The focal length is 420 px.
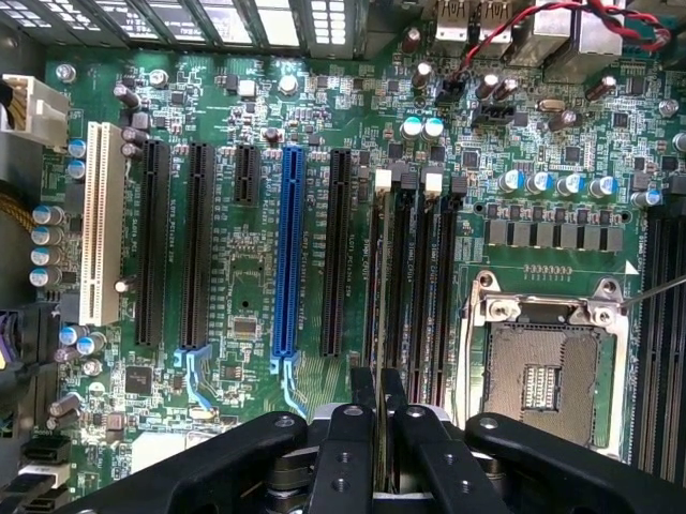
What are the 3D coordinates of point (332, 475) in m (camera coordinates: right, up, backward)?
(-0.002, -0.040, -0.079)

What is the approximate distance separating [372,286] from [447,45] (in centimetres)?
10.8

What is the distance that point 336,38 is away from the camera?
0.17 meters

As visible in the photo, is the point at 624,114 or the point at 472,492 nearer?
the point at 472,492

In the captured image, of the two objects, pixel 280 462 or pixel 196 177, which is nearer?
pixel 280 462

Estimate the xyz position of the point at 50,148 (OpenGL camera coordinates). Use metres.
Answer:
(-0.132, 0.052, -0.190)

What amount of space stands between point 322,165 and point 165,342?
0.11 m

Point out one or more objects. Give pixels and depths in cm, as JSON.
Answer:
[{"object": "ram", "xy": [377, 320], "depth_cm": 18.9}, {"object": "CPU socket", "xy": [542, 374], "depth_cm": 18.9}]

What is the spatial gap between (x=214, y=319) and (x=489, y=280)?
0.13 meters

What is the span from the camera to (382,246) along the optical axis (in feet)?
0.62

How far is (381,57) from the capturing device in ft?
0.62

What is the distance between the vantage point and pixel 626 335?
7.46 inches

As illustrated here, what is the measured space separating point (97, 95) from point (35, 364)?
0.396 ft

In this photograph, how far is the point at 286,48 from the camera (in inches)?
7.22

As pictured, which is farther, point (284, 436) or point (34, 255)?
point (34, 255)

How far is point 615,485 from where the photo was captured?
0.255ft

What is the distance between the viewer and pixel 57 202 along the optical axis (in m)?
0.19

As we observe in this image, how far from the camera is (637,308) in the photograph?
0.19 m
